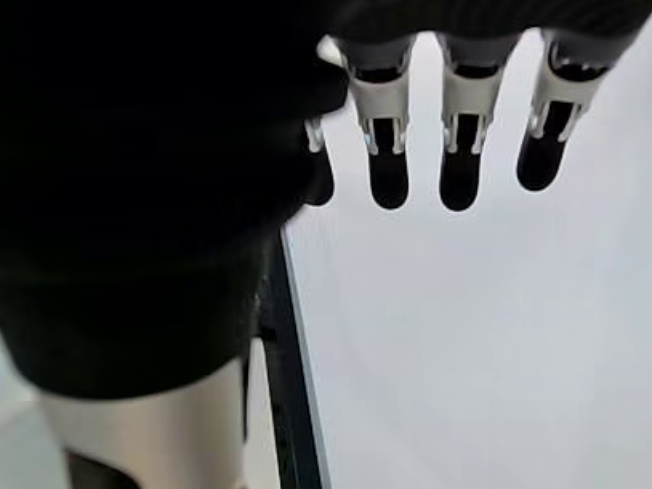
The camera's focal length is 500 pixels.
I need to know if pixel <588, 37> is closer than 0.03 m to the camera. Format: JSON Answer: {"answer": false}
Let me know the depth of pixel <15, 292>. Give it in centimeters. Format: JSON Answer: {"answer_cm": 6}
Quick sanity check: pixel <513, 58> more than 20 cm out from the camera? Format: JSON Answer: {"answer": true}
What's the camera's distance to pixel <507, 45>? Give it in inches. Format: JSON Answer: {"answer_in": 3}
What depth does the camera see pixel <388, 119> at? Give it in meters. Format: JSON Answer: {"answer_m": 0.16}
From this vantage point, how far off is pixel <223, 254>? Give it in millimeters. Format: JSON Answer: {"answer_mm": 62}
